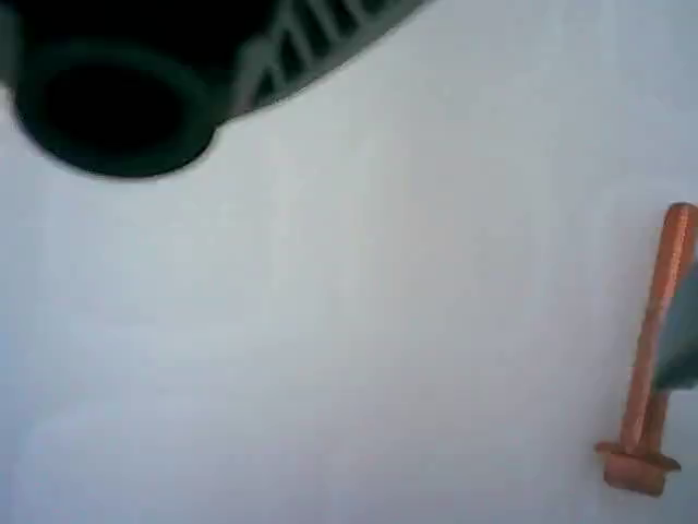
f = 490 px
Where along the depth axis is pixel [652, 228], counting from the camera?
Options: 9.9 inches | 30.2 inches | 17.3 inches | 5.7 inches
9.9 inches
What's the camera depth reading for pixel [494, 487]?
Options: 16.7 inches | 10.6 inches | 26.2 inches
10.6 inches
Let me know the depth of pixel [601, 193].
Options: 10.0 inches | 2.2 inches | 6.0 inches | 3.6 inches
10.0 inches
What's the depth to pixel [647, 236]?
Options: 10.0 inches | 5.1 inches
10.0 inches
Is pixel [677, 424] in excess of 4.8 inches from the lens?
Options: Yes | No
Yes
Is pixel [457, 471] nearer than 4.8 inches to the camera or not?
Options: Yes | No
No
